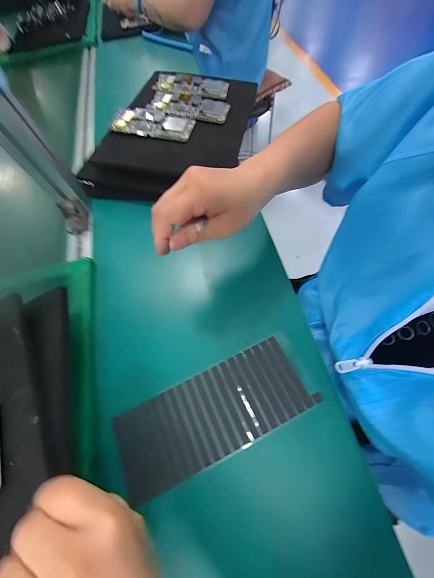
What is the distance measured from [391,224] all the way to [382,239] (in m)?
0.016

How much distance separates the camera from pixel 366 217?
22.4 centimetres

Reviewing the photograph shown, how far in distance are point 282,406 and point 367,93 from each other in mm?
380

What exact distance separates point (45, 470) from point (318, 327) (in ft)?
1.118

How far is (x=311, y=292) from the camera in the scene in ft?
1.152

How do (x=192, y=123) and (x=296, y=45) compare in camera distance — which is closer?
(x=192, y=123)

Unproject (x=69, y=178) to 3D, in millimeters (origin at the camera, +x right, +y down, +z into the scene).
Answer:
(-239, -178, 347)

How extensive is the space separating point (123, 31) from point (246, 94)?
1.692 ft

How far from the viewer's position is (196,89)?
447 mm

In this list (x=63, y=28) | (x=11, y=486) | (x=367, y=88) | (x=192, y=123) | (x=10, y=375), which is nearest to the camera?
(x=11, y=486)

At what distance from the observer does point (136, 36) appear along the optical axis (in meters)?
0.638

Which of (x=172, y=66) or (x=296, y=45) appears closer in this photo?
(x=172, y=66)

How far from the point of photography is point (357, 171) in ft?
0.826

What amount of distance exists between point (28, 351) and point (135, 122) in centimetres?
40.9

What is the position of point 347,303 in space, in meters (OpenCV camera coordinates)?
(0.149, 0.017, 0.245)

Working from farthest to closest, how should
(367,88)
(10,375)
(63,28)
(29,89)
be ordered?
(29,89) > (63,28) > (367,88) > (10,375)

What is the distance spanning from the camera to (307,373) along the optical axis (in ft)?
0.883

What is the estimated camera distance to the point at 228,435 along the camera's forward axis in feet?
0.821

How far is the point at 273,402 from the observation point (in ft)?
0.851

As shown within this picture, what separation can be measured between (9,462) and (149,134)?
47.3cm

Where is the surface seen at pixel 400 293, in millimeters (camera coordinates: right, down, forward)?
(169, 4, 198)

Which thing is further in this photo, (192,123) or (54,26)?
(54,26)

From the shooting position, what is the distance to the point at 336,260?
266mm
